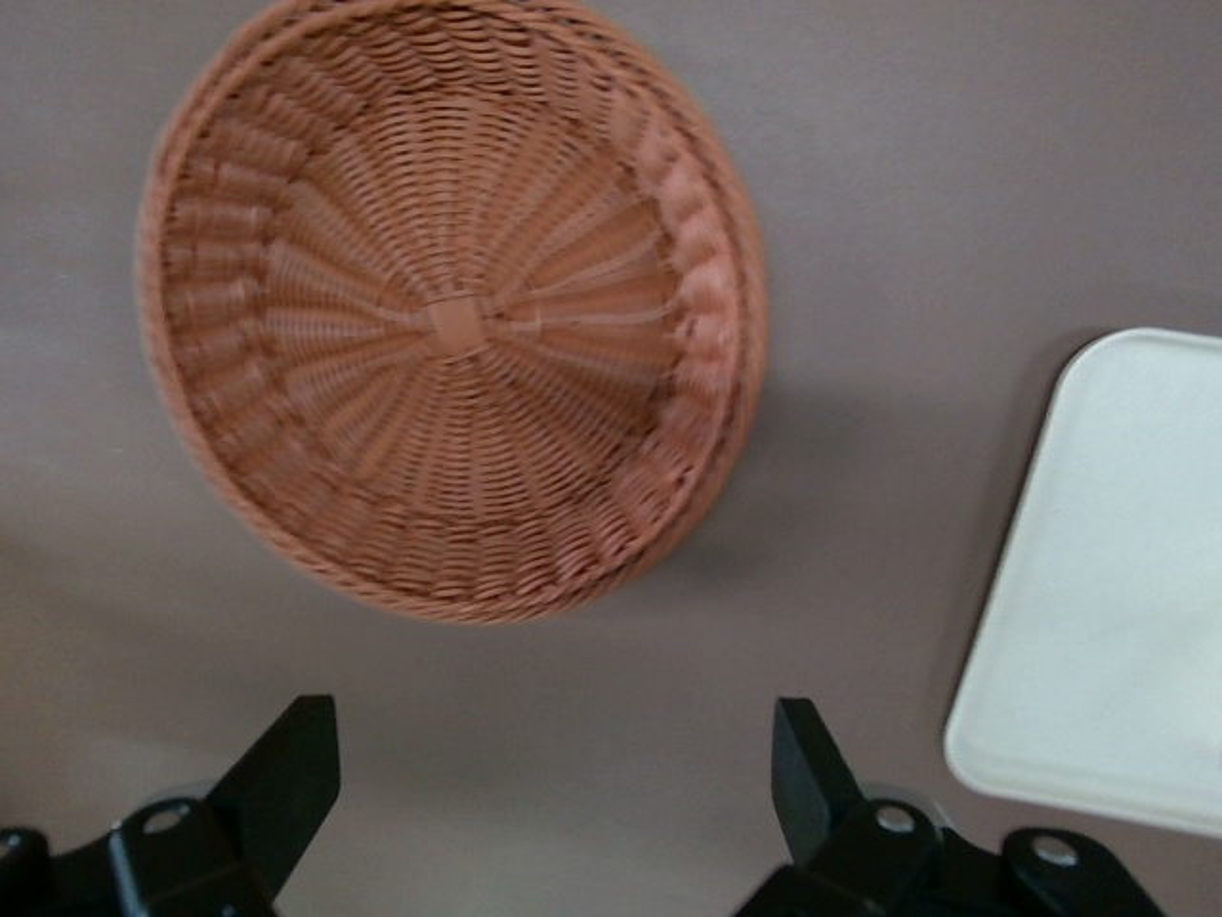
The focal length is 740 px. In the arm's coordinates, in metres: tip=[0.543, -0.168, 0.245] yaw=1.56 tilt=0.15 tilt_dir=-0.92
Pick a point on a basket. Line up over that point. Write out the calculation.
Basket: pixel (449, 316)
Going straight down, the gripper lands at: (640, 460)
Gap right in the image: about -0.099 m
Gap up in the image: about 0.072 m
Image right, in the arm's axes = (cos(yaw), sin(yaw)) = (cos(1.56), sin(1.56)) = (0.011, 1.000)
Image up, in the arm's axes = (-sin(yaw), cos(yaw)) = (-1.000, 0.011)
Move = gap right * image right + gap up * image up = -0.099 * (0.011, 1.000) + 0.072 * (-1.000, 0.011) = (-0.073, -0.098) m
Goal = tip + move = (0.543, -0.168) + (-0.073, -0.098) = (0.470, -0.266) m
Distance to move = sqrt((-0.073)^2 + (-0.098)^2) = 0.122 m
Lined up to begin with (within 0.02 m)? 0.122 >= 0.02, so no
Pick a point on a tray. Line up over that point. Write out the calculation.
Tray: pixel (1108, 595)
Going straight down, the gripper lands at: (640, 460)
Gap right in the image: about 0.249 m
Gap up in the image: about -0.076 m
Image right, in the arm's axes = (cos(yaw), sin(yaw)) = (cos(1.56), sin(1.56)) = (0.011, 1.000)
Image up, in the arm's axes = (-sin(yaw), cos(yaw)) = (-1.000, 0.011)
Move = gap right * image right + gap up * image up = 0.249 * (0.011, 1.000) + (-0.076) * (-1.000, 0.011) = (0.079, 0.248) m
Goal = tip + move = (0.543, -0.168) + (0.079, 0.248) = (0.622, 0.080) m
Distance to move = sqrt(0.079^2 + 0.248^2) = 0.260 m
Lined up to begin with (within 0.02 m)? 0.260 >= 0.02, so no
